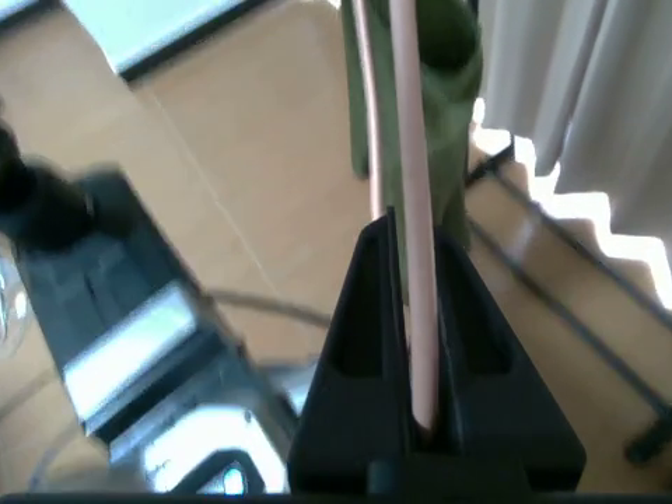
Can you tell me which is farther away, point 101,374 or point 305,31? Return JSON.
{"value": "point 305,31"}
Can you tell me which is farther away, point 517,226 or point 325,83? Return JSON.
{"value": "point 325,83"}
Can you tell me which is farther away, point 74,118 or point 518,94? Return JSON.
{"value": "point 74,118"}
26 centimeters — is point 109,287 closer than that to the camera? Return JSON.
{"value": false}
